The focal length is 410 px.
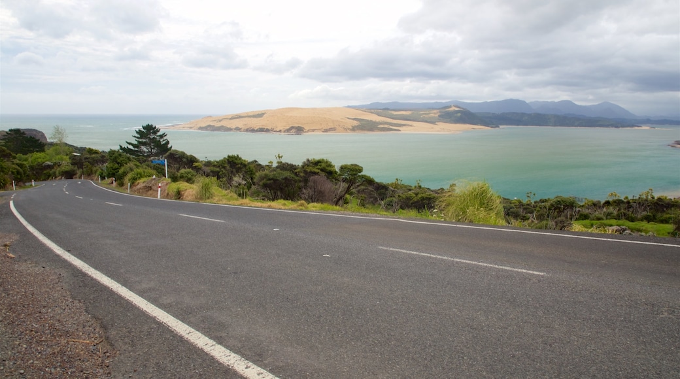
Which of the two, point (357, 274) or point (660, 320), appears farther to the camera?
point (357, 274)

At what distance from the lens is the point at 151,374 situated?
3.23 m

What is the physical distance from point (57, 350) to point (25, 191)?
1584 inches

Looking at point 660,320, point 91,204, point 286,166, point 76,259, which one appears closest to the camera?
point 660,320

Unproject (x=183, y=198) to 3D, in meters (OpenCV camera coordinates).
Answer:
(-7.81, 0.44, 20.45)

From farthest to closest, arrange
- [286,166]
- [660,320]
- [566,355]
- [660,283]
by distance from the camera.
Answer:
[286,166]
[660,283]
[660,320]
[566,355]

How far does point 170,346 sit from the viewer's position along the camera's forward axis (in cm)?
367

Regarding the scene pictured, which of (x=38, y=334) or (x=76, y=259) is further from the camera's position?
(x=76, y=259)

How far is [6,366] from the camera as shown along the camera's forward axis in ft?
10.5

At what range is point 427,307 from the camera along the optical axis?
4352 mm

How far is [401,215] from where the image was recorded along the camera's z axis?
12852mm

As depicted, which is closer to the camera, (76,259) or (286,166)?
(76,259)

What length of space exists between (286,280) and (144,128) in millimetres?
78246

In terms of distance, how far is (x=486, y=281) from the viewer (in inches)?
200

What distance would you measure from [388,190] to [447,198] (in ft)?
93.5

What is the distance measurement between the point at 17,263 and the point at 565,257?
28.0 feet

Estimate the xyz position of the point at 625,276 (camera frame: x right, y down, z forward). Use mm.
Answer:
(3627, 1101, 5215)

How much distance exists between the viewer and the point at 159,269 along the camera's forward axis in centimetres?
611

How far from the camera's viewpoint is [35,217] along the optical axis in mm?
13039

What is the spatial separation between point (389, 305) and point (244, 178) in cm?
4019

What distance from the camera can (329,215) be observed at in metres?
11.4

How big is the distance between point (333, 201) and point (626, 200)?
28595mm

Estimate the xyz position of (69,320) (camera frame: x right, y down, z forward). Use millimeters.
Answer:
(-2772, 1344, 4207)
